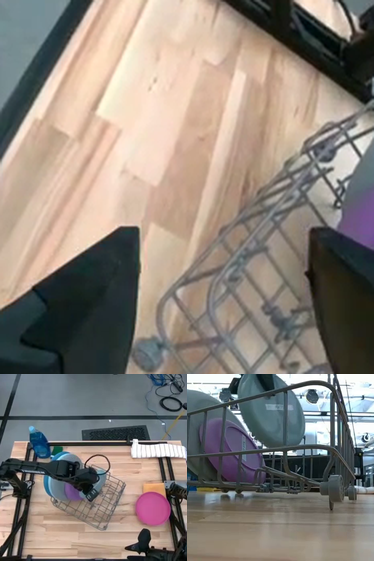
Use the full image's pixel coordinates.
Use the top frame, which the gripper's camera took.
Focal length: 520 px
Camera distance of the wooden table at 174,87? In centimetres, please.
Close to 54.8 cm.
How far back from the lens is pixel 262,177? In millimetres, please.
About 570 mm.
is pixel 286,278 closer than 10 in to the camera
no
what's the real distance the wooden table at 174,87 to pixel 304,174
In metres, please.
0.176 m or so.
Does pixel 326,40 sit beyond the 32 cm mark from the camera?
yes
